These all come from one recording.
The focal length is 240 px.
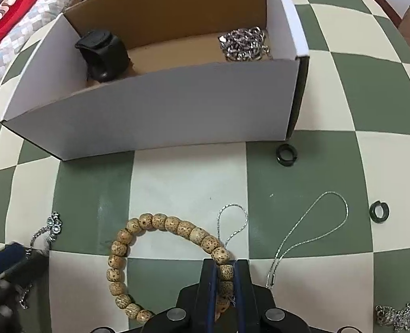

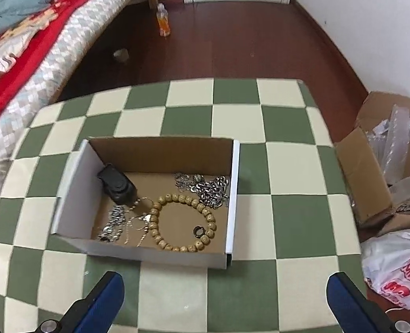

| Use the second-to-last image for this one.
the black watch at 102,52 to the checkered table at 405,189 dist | 228 millimeters |
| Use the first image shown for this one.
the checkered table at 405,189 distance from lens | 122 millimeters |
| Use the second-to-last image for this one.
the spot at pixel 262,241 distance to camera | 130 millimeters |
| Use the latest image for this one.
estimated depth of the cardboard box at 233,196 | 215 millimeters |
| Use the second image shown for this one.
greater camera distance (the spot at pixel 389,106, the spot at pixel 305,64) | the spot at pixel 305,64 |
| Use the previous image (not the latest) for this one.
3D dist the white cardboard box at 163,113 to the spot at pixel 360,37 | 199 millimeters |
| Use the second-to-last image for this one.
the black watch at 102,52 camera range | 151 millimeters |
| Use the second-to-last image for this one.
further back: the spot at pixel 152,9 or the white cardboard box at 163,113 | the spot at pixel 152,9 |
